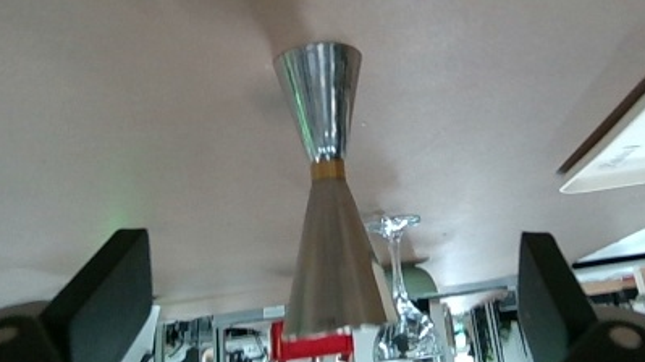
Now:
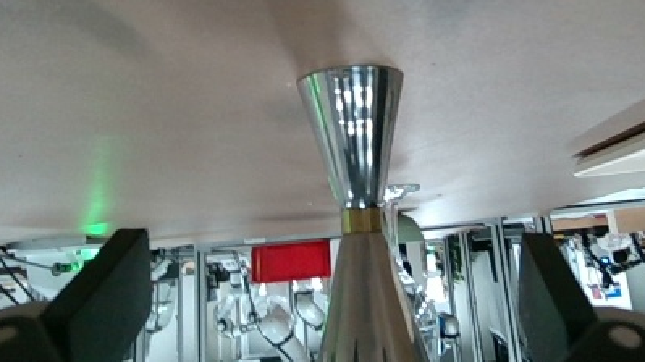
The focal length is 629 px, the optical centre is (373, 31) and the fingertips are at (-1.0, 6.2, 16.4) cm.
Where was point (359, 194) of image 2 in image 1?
[325, 149]
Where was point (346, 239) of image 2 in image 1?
[315, 189]
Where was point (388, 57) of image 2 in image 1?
[345, 33]
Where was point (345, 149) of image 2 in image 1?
[312, 112]
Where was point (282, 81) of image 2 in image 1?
[260, 62]
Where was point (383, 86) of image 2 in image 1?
[343, 56]
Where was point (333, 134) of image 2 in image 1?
[304, 106]
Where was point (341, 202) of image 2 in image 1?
[313, 160]
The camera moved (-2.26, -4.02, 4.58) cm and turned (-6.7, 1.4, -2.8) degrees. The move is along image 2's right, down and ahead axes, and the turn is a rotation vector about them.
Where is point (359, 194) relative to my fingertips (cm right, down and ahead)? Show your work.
In image 1: (325, 149)
Lens distortion: small
Corrected for the turn = (325, 149) rotated by (6.7, -1.4, 2.8) degrees = (306, 72)
Shift in y = 72 - 194 = -122 px
Pixels from centre = 72 - 31 = 41 px
Depth = (focal length · move down - pixels from centre · move ahead) / shift = (629 · (-4.02) - 41 · 4.58) / (-122) = (-2528.58 - 187.78) / (-122) = -2716.36 / (-122) = 22.3 cm
Right of the camera = (x - centre x) · depth / focal length = (359 - 373) · 22.3 / 629 = -0.5 cm
Down from the camera = (y - centre y) · depth / focal length = (194 - 31) · 22.3 / 629 = 5.8 cm
Offset = (right, down, depth) - fingertips = (-0.5, 5.8, 22.3) - (-1.0, 6.2, 16.4) = (0.5, -0.4, 5.9) cm
Between the fingers? no
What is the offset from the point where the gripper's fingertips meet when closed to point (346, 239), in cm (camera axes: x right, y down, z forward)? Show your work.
In image 1: (315, 189)
Lens distortion: small
Corrected for the turn = (315, 189) rotated by (6.7, -1.4, 2.8) degrees = (295, 110)
Shift in y = 110 - 239 = -129 px
Pixels from centre = 110 - 31 = 79 px
Depth = (focal length · move down - pixels from centre · move ahead) / shift = (629 · (-4.02) - 79 · 4.58) / (-129) = (-2528.58 - 361.82) / (-129) = -2890.4 / (-129) = 22.4 cm
Right of the camera = (x - centre x) · depth / focal length = (346 - 373) · 22.4 / 629 = -1.0 cm
Down from the camera = (y - centre y) · depth / focal length = (239 - 31) · 22.4 / 629 = 7.4 cm
Offset = (right, down, depth) - fingertips = (-1.0, 7.4, 22.4) - (-1.0, 6.2, 16.4) = (0.0, 1.2, 6.0) cm
Between the fingers? no
